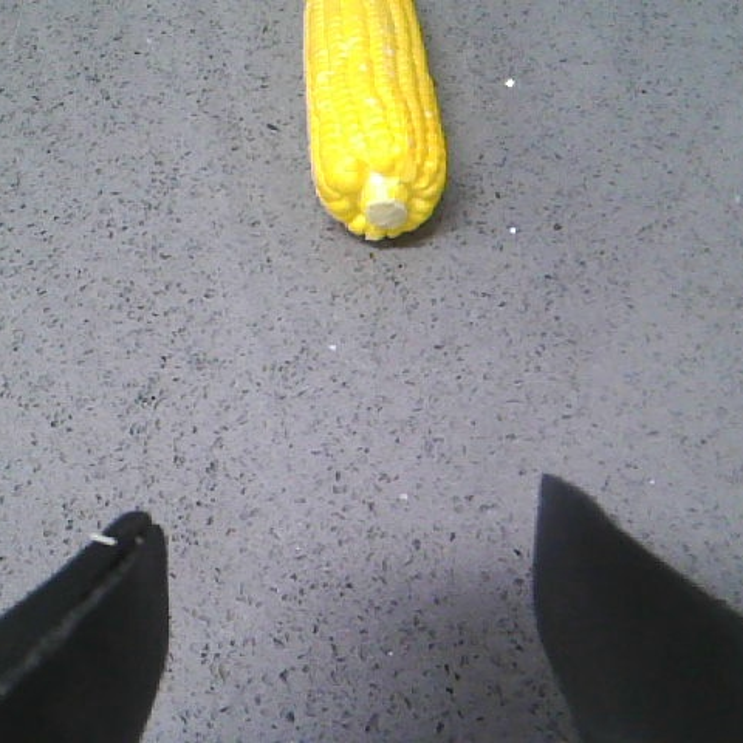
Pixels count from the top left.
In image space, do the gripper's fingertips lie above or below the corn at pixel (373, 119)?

The gripper's fingertips appear below the corn at pixel (373, 119) in the image.

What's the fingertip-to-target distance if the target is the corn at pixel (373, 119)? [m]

It measures 0.188 meters.

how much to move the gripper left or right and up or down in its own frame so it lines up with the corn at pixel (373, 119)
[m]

It's 0.007 meters to the right and 0.054 meters up.

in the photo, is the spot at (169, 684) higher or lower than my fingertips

In the photo, the spot at (169, 684) appears lower than the fingertips.

